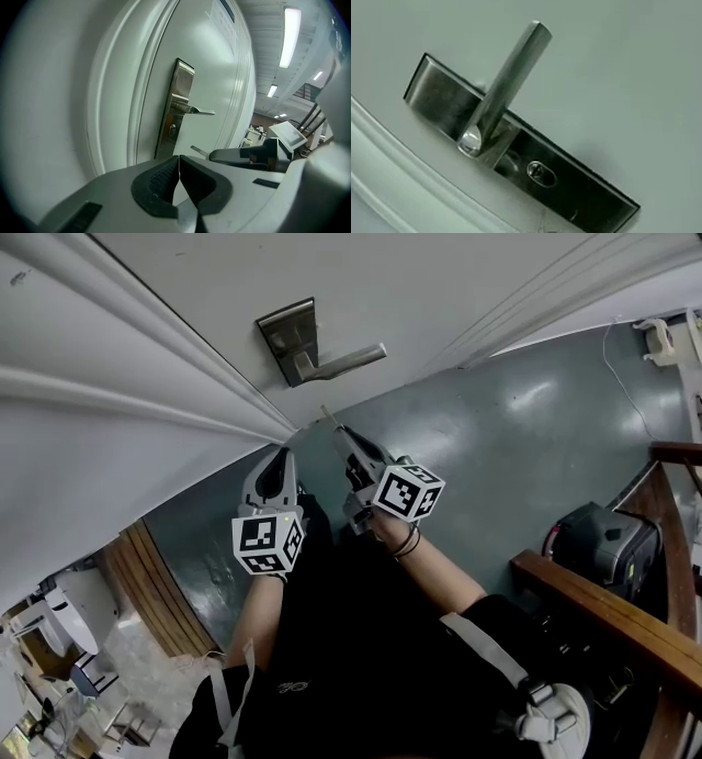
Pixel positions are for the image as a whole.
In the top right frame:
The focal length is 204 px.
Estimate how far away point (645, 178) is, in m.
0.233
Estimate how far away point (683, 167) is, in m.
0.225
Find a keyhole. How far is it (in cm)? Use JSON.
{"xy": [541, 175], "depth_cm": 23.5}
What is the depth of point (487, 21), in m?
0.214
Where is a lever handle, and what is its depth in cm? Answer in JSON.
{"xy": [513, 90], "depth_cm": 16.9}
